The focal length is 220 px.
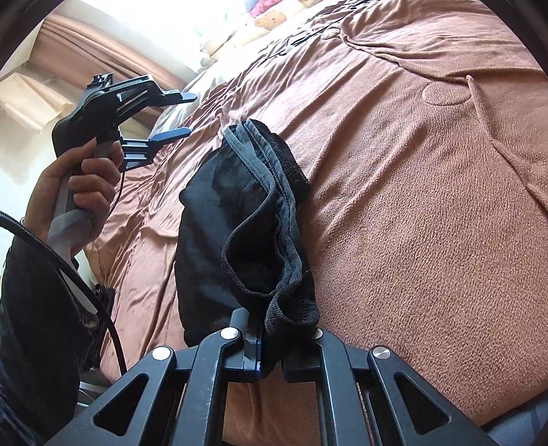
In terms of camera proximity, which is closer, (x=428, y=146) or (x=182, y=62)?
(x=428, y=146)

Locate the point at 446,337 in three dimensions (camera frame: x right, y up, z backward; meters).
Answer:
(0.093, -0.060, -0.081)

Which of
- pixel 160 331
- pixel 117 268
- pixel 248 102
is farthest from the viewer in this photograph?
pixel 117 268

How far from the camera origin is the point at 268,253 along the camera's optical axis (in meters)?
0.130

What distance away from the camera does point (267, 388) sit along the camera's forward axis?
13.9cm

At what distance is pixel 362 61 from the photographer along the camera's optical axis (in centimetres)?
25.1

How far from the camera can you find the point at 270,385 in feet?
0.457

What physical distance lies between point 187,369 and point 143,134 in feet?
6.615

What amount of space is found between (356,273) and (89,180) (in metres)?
0.236

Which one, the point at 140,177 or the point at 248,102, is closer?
the point at 248,102

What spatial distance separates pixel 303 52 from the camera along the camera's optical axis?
1.198 ft

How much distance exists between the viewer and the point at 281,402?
0.125 metres

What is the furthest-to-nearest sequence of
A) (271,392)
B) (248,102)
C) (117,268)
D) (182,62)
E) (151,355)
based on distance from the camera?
(182,62), (117,268), (248,102), (271,392), (151,355)

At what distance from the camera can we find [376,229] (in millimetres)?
143

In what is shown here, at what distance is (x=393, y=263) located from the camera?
0.405 ft

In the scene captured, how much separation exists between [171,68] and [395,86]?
1761 millimetres

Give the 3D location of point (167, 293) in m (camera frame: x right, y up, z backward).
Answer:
(-0.170, -0.111, -0.316)

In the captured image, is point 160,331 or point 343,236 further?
point 160,331

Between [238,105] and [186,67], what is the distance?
4.468 feet

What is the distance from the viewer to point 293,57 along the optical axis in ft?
1.253

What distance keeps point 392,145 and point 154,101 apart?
0.751ft

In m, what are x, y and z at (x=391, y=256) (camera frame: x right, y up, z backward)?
(0.074, -0.021, -0.126)

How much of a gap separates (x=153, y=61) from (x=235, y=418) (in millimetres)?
1969
